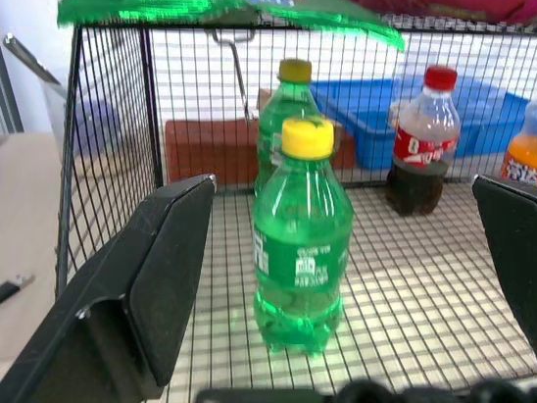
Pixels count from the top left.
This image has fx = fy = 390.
1. Picture the camera frozen in place: which way must the cola bottle seen at column 427, row 130 move to reach the horizontal centre of the image?
Left
2. Is the cola bottle seen at column 427, row 130 too wide to fit between the fingers when they open to 3.3 inches?
No
